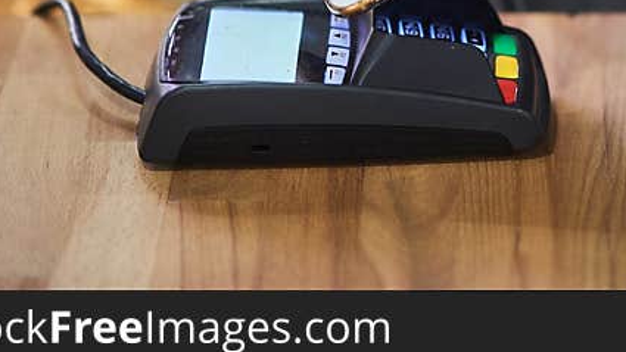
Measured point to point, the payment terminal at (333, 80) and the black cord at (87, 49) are 13.0 centimetres apart.
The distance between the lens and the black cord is 100.1 centimetres.
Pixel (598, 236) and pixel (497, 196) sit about 4.8 centimetres from each other.
